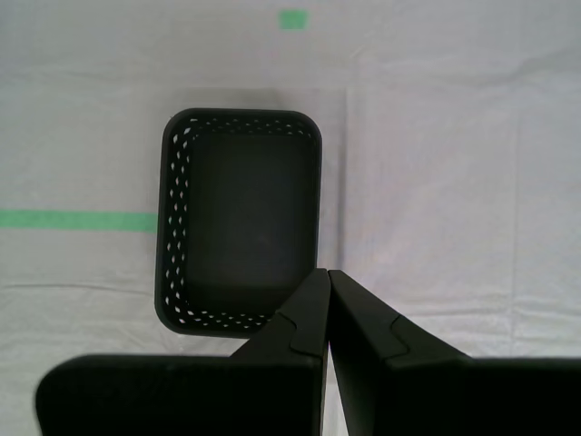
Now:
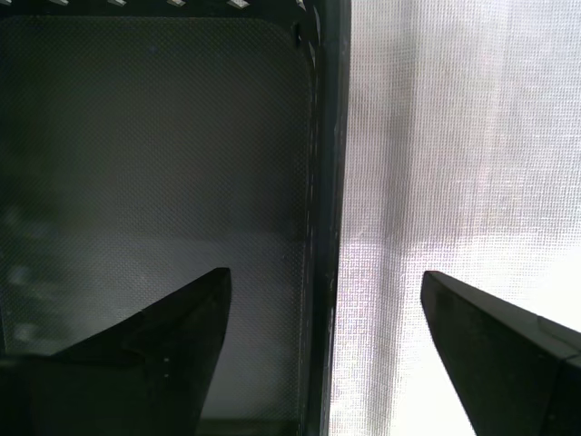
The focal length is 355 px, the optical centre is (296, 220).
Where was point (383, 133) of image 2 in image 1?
[337, 175]
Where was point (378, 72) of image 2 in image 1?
[335, 155]
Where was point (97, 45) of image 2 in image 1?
[240, 144]
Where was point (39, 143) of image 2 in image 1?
[214, 176]
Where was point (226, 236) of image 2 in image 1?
[281, 210]
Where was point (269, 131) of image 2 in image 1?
[298, 173]
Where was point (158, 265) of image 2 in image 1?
[254, 221]
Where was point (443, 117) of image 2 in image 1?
[357, 170]
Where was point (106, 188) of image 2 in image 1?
[237, 192]
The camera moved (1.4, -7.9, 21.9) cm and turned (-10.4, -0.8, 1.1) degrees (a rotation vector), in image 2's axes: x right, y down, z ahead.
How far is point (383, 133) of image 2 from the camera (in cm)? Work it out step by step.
In image 1: (337, 175)
Lens distortion: small
Without the rotation = (337, 175) rotated by (10.4, 0.8, -1.1) degrees = (342, 106)
Parallax in x = 342 - 383 = -41 px
Pixels from centre = 342 - 296 = 46 px
Depth = (focal length * move right - pixels from centre * move ahead) / parallax = (355 * 1.4 - 46 * 21.9) / (-41) = (497 - 1007.4) / (-41) = -510.4 / (-41) = 12.4 cm
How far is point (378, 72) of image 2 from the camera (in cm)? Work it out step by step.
In image 1: (335, 155)
Lens distortion: small
Without the rotation = (335, 155) rotated by (10.4, 0.8, -1.1) degrees = (340, 84)
Parallax in x = 340 - 378 = -38 px
Pixels from centre = 340 - 296 = 44 px
Depth = (focal length * move right - pixels from centre * move ahead) / parallax = (355 * 1.4 - 44 * 21.9) / (-38) = (497 - 963.6) / (-38) = -466.6 / (-38) = 12.3 cm
